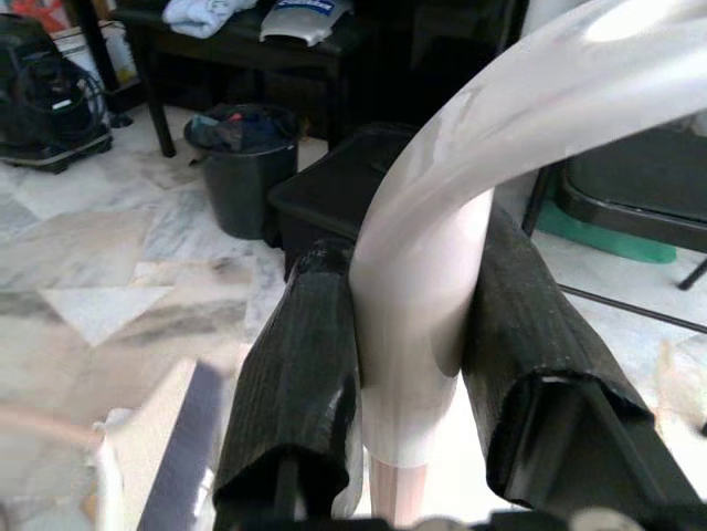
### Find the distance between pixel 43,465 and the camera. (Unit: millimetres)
about 736 mm

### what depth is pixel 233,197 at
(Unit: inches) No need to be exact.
about 42 in

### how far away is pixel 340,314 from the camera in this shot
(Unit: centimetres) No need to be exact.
about 7 cm

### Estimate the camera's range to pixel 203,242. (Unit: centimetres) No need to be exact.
about 115 cm

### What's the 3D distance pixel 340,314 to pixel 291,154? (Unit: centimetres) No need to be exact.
about 102 cm

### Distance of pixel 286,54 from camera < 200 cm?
yes

